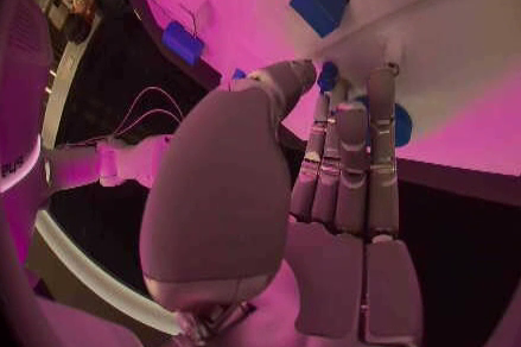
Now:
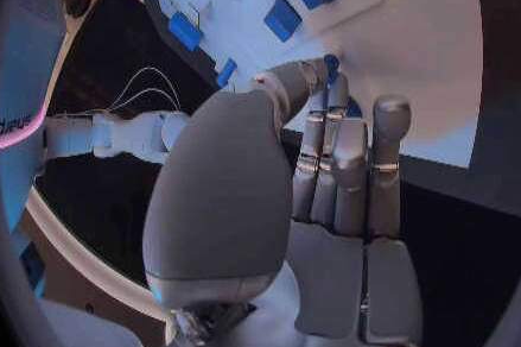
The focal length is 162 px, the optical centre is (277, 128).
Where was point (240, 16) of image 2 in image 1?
[248, 9]
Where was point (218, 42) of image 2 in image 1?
[223, 50]
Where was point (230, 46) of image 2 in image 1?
[239, 54]
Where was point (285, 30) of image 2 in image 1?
[329, 14]
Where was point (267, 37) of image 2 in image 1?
[288, 34]
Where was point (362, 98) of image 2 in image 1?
[418, 107]
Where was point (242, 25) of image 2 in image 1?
[252, 23]
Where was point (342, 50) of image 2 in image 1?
[404, 45]
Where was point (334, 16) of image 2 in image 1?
out of view
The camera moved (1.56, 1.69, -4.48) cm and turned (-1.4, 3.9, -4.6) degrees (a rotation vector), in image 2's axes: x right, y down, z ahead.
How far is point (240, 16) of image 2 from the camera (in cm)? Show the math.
Match in image 1: (248, 9)
Lens distortion: too large to triangulate
Depth: about 15.3 cm
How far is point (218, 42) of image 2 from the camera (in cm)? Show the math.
Match in image 1: (223, 50)
Lens distortion: too large to triangulate
Depth: about 23.6 cm
